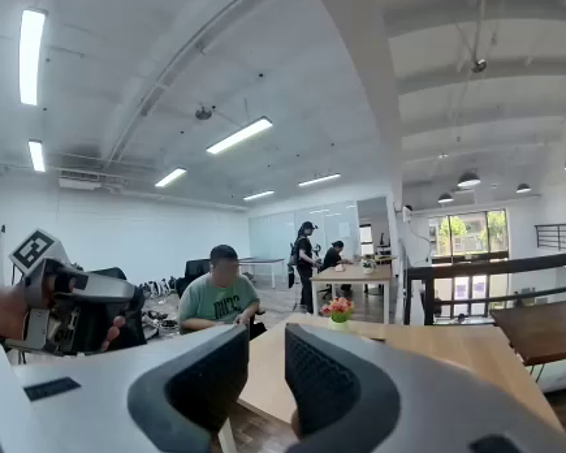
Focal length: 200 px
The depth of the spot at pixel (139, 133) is 310 cm.
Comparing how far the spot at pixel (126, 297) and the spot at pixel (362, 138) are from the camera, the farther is the spot at pixel (362, 138).
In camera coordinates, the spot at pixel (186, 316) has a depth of 115 cm.
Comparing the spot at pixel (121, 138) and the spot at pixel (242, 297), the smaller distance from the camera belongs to the spot at pixel (242, 297).
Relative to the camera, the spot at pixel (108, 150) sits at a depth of 311 cm.
